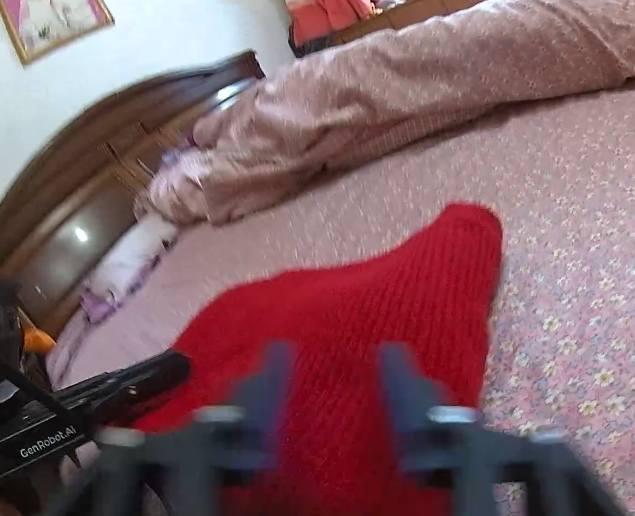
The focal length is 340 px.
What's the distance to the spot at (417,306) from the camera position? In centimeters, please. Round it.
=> 15 centimeters.
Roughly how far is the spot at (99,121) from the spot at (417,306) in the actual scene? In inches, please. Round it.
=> Around 63 inches.
